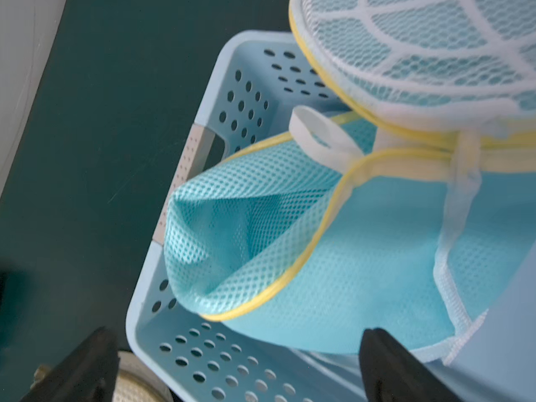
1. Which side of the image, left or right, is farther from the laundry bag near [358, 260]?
Left.
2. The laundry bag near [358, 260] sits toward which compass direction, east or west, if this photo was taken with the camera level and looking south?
West.
